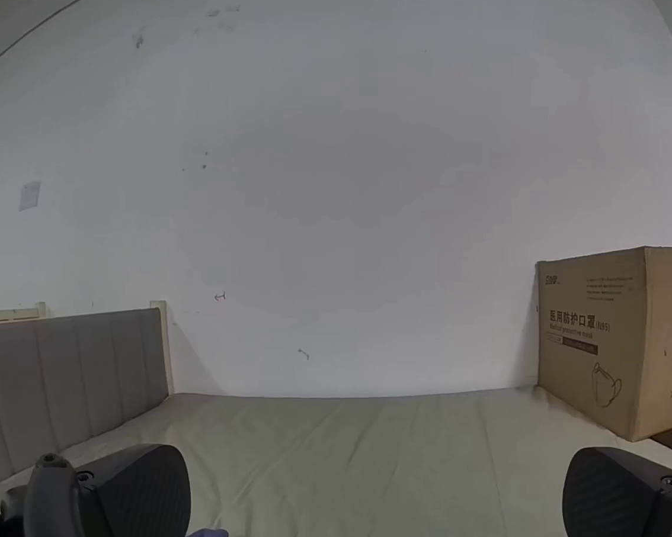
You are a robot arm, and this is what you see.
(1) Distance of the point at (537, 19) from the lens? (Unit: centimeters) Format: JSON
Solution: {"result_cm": 122.1}
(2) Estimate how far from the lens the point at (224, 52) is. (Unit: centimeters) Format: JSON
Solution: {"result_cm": 139.2}
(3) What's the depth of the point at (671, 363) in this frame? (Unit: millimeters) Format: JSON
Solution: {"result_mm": 528}
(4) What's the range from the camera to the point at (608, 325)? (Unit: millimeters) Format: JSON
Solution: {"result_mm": 706}
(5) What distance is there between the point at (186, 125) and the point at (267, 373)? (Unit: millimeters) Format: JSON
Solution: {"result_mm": 1151}
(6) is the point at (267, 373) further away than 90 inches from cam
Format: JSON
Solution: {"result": false}
